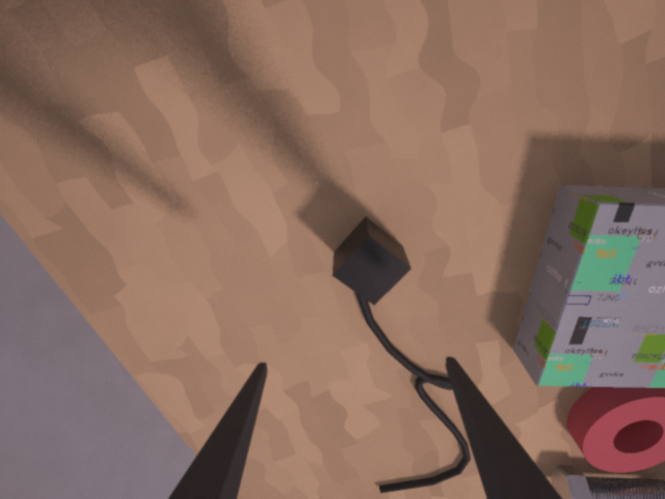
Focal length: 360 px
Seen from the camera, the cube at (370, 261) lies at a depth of seventeen centimetres.
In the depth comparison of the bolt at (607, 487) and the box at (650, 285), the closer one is the box.
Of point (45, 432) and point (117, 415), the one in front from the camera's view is point (45, 432).
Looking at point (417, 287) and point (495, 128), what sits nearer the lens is point (495, 128).
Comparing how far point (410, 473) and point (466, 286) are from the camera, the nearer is point (466, 286).
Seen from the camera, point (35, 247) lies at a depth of twenty centimetres.
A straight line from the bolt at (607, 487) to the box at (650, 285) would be nineteen centimetres long.
